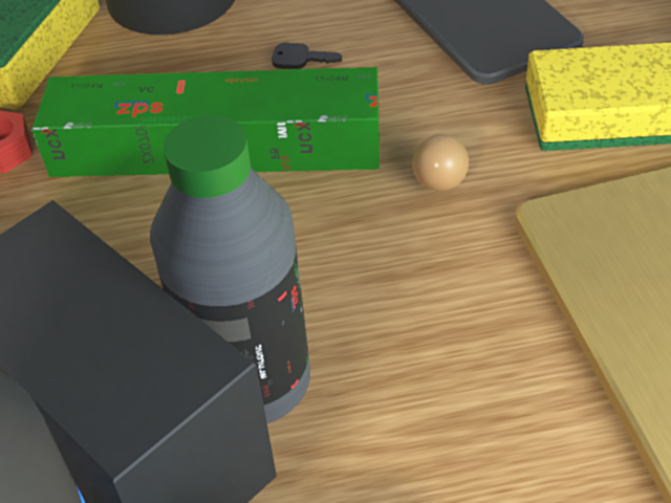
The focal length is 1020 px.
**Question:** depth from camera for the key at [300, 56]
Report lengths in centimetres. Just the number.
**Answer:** 62.3

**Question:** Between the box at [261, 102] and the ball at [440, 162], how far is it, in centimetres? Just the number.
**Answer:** 10.2

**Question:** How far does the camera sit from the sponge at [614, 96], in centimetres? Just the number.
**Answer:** 54.7

